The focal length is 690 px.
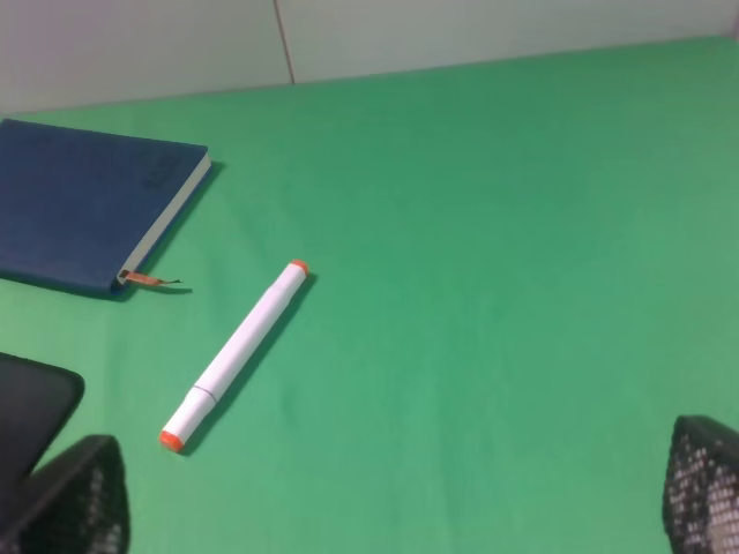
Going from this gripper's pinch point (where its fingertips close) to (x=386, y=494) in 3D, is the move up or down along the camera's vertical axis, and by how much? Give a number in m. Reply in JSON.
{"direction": "down", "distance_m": 0.084}

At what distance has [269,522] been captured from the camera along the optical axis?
1.227 ft

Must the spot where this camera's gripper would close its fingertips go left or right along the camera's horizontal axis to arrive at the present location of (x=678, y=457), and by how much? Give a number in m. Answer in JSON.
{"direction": "right", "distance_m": 0.047}

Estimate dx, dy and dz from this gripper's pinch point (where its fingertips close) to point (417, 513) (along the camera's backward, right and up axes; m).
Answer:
(-0.249, 0.022, -0.091)

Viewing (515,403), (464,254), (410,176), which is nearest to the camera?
(515,403)

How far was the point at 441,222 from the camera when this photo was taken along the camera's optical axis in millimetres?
518

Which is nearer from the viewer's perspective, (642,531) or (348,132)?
(642,531)

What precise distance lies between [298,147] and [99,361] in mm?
248

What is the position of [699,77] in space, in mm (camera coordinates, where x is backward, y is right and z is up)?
(-608, 288, 176)

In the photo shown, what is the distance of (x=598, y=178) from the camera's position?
53.4cm

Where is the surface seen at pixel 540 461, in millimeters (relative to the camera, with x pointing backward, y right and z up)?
(-381, 95, -98)

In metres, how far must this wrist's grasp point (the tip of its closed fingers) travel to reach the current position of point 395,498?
0.27

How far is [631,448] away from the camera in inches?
15.01

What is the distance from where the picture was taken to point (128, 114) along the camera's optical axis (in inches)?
26.05

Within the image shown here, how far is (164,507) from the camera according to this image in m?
0.39

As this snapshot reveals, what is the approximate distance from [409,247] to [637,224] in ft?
0.53

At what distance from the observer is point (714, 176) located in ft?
1.71

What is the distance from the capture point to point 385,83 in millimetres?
654

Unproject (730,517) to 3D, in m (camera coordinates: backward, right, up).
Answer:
(-0.101, 0.052, -0.034)

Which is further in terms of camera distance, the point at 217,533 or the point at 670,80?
the point at 670,80

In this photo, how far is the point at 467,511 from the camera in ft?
1.20

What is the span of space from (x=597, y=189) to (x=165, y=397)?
0.34 metres

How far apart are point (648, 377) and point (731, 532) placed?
329 millimetres

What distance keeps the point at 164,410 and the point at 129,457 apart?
34 millimetres

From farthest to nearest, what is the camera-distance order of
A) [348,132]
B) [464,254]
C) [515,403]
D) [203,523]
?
[348,132]
[464,254]
[515,403]
[203,523]

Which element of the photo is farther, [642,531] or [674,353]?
[674,353]

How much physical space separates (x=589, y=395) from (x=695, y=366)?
0.07 metres
